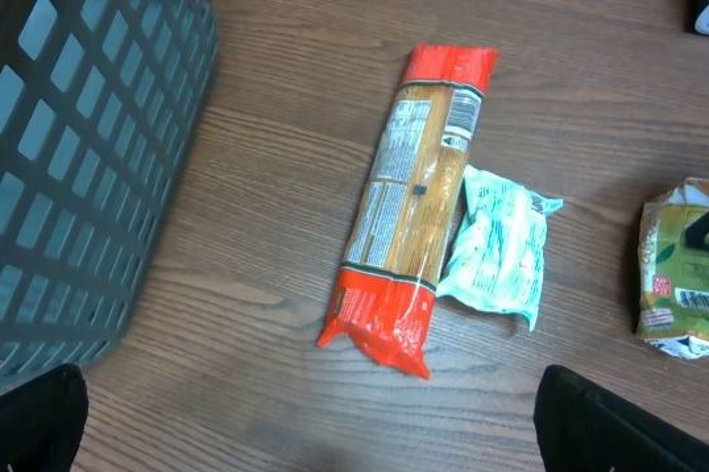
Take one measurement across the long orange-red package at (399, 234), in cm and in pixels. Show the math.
True size ~ 28.5 cm
Opposite edges: (373, 358), (441, 45)
Size in pixels = sqrt((441 - 373)**2 + (358 - 45)**2) = 320 px
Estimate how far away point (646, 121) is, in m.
0.397
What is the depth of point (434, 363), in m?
0.347
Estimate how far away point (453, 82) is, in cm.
36.9
